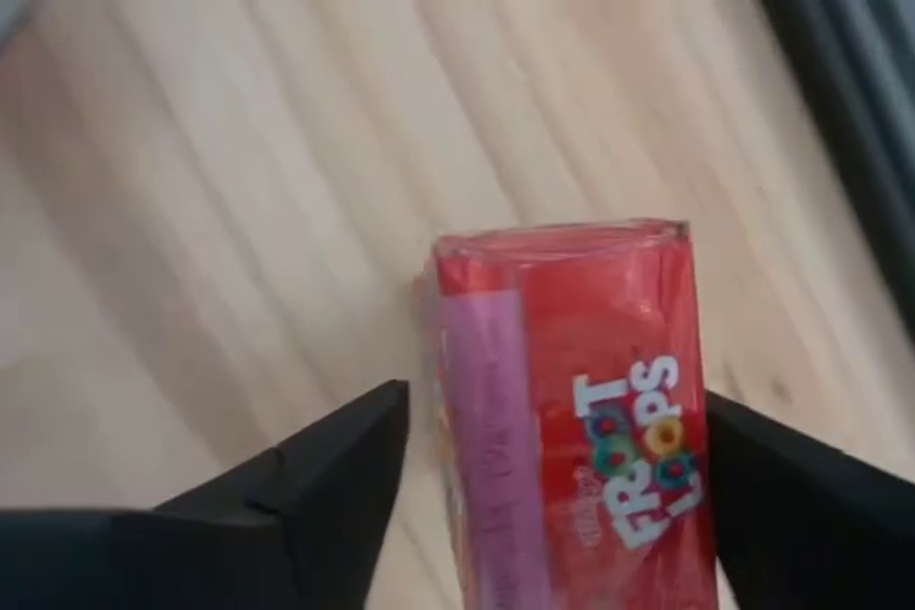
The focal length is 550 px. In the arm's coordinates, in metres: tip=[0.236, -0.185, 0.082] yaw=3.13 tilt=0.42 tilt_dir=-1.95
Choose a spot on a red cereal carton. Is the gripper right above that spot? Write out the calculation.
Red cereal carton: pixel (582, 422)
Where the gripper would land: (554, 402)
Gap right in the image ≈ -0.001 m
Gap up in the image ≈ -0.001 m
Image right, in the arm's axes = (cos(yaw), sin(yaw)) = (cos(3.13), sin(3.13)) = (-1.000, 0.012)
Image up, in the arm's axes = (-sin(yaw), cos(yaw)) = (-0.012, -1.000)
Move = gap right × image right + gap up × image up = -0.001 × (-1.000, 0.012) + (-0.001) × (-0.012, -1.000) = (0.001, 0.001) m
Goal = tip + move = (0.236, -0.185) + (0.001, 0.001) = (0.237, -0.184) m
Length of the move = √(0.001² + 0.001²) = 0.001 m
Lined up (within 0.02 m)? 0.001 < 0.02, so yes
